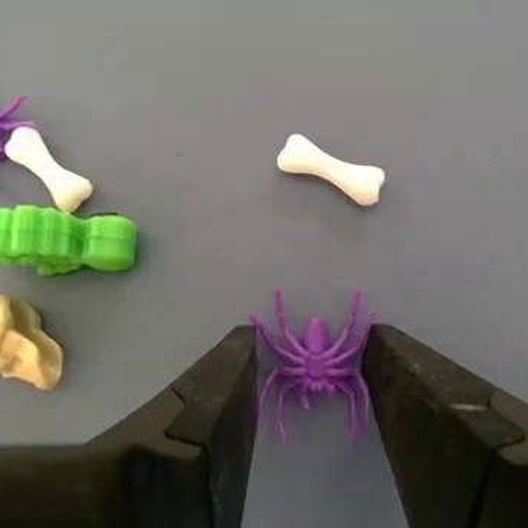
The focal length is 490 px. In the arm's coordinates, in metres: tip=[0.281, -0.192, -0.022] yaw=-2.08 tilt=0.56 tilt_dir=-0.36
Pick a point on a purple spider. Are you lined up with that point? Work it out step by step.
Purple spider: at (313, 349)
Spot straight below the gripper: (316, 351)
Offset right in the image ~ 0.000 m
Offset up in the image ~ 0.001 m
Image right, in the arm's axes = (cos(yaw), sin(yaw)) = (cos(-2.08), sin(-2.08)) = (-0.487, -0.873)
Image up, in the arm's axes = (-sin(yaw), cos(yaw)) = (0.873, -0.487)
Move = offset right * image right + offset up * image up = 0.000 * (-0.487, -0.873) + 0.001 * (0.873, -0.487) = (0.001, 0.000) m
Target = tip + move = (0.281, -0.192) + (0.001, 0.000) = (0.282, -0.192) m
Length of the move = sqrt(0.001**2 + 0.000**2) = 0.001 m
Lined up (within 0.02 m)? 0.001 < 0.02, so yes
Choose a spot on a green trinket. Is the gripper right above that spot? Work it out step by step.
Green trinket: at (48, 238)
Spot straight below the gripper: (316, 351)
Offset right in the image ~ -0.054 m
Offset up in the image ~ 0.023 m
Image right, in the arm's axes = (cos(yaw), sin(yaw)) = (cos(-2.08), sin(-2.08)) = (-0.487, -0.873)
Image up, in the arm's axes = (-sin(yaw), cos(yaw)) = (0.873, -0.487)
Move = offset right * image right + offset up * image up = -0.054 * (-0.487, -0.873) + 0.023 * (0.873, -0.487) = (0.046, 0.036) m
Target = tip + move = (0.281, -0.192) + (0.046, 0.036) = (0.327, -0.156) m
Length of the move = sqrt(0.046**2 + 0.036**2) = 0.058 m
Lined up (within 0.02 m)? 0.058 >= 0.02, so no
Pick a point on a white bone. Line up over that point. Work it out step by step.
White bone: at (331, 170)
Spot straight below the gripper: (316, 351)
Offset right in the image ~ 0.004 m
Offset up in the image ~ 0.039 m
Image right, in the arm's axes = (cos(yaw), sin(yaw)) = (cos(-2.08), sin(-2.08)) = (-0.487, -0.873)
Image up, in the arm's axes = (-sin(yaw), cos(yaw)) = (0.873, -0.487)
Move = offset right * image right + offset up * image up = 0.004 * (-0.487, -0.873) + 0.039 * (0.873, -0.487) = (0.032, -0.022) m
Target = tip + move = (0.281, -0.192) + (0.032, -0.022) = (0.313, -0.214) m
Length of the move = sqrt(0.032**2 + (-0.022)**2) = 0.039 m
Already lined up (within 0.02 m)? 0.039 >= 0.02, so no
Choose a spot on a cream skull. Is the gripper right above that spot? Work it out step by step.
Cream skull: at (12, 339)
Spot straight below the gripper: (316, 351)
Offset right in the image ~ -0.061 m
Offset up in the image ~ 0.003 m
Image right, in the arm's axes = (cos(yaw), sin(yaw)) = (cos(-2.08), sin(-2.08)) = (-0.487, -0.873)
Image up, in the arm's axes = (-sin(yaw), cos(yaw)) = (0.873, -0.487)
Move = offset right * image right + offset up * image up = -0.061 * (-0.487, -0.873) + 0.003 * (0.873, -0.487) = (0.032, 0.052) m
Target = tip + move = (0.281, -0.192) + (0.032, 0.052) = (0.313, -0.140) m
Length of the move = sqrt(0.032**2 + 0.052**2) = 0.061 m
Lined up (within 0.02 m)? 0.061 >= 0.02, so no
